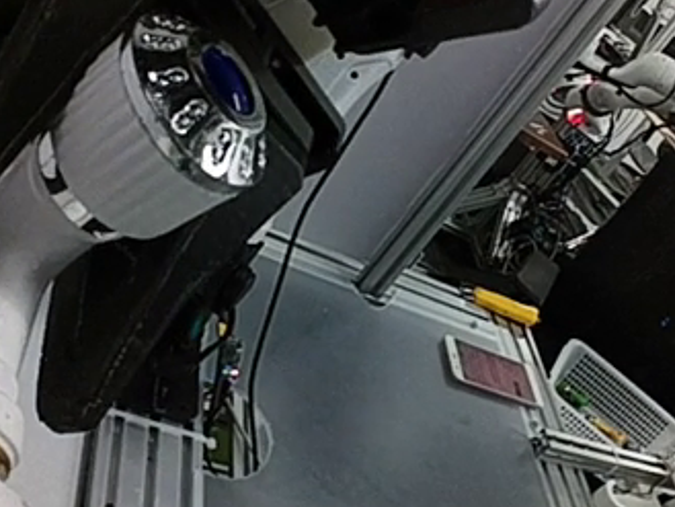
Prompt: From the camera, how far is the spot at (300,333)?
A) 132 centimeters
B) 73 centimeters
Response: B

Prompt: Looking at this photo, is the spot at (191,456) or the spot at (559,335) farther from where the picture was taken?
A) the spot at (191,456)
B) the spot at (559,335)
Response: B

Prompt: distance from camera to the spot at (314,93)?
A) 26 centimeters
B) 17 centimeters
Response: B

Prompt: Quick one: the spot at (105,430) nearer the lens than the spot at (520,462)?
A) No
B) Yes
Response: B

